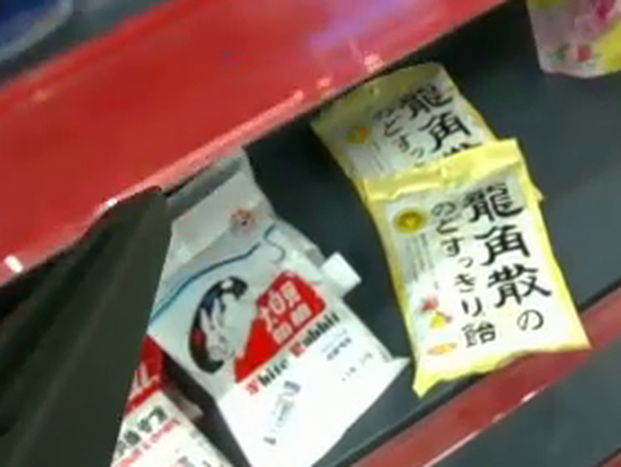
distance the yellow bags at <465, 248> to the spot at pixel <420, 224>: 1.7 inches
camera depth of the yellow bags at <465, 248>: 22.2 inches
more distant: the spot at pixel <420, 224> or the spot at pixel <485, 439>: The spot at pixel <485, 439>
farther item, the spot at pixel <343, 54> vs the spot at pixel <527, 107>: The spot at pixel <527, 107>
more remote of the spot at pixel <142, 184> and the spot at pixel <230, 328>: The spot at pixel <230, 328>
the spot at pixel <25, 56> depth (from camera): 7.0 inches
